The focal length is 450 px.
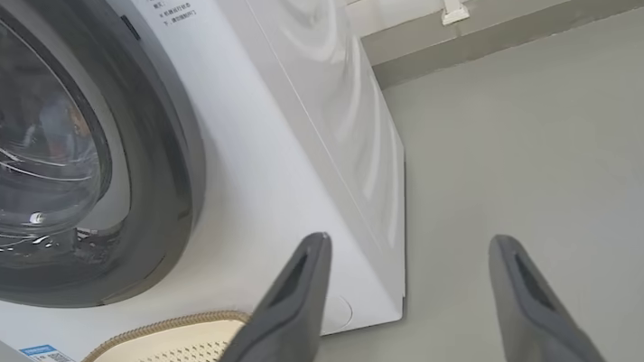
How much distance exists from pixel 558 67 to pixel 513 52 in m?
0.164

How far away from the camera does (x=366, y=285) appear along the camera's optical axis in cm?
52.6

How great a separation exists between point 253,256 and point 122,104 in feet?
0.732

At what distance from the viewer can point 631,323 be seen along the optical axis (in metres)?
0.429

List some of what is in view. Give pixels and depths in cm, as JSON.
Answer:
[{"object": "white washing machine", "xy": [290, 76], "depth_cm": 42.7}, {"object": "glossy black washing machine door", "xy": [166, 149], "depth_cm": 38.8}]

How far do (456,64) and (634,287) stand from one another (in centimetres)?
75.2

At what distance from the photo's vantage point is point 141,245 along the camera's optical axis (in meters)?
0.463

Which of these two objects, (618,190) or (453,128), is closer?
(618,190)

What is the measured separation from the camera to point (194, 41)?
0.364 metres

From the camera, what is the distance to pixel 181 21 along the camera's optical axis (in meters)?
0.356

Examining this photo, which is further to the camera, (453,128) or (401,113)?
(401,113)

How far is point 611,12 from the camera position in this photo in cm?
94.0

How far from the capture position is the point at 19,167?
58.6cm

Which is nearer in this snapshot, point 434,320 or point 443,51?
point 434,320

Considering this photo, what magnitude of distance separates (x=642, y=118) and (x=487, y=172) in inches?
10.58

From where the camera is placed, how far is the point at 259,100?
39.0 cm

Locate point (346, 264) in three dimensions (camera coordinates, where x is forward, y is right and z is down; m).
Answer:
(0.505, 0.029, 0.095)

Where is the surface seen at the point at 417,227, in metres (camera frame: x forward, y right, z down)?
(0.707, 0.157, 0.076)
